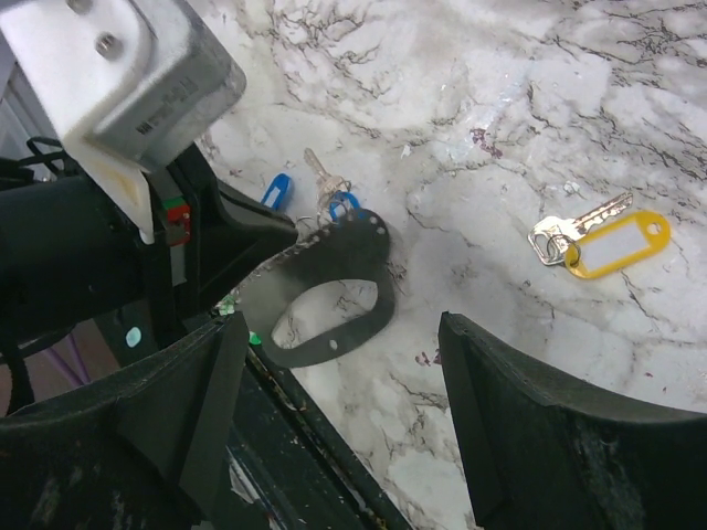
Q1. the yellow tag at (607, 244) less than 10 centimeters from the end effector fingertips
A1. no

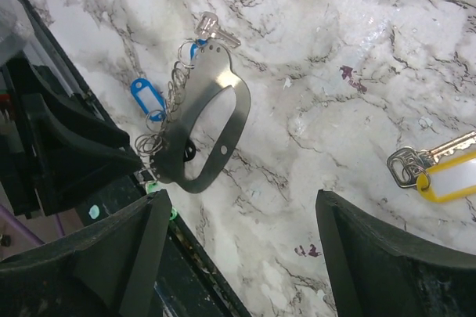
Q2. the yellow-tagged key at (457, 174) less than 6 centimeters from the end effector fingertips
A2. no

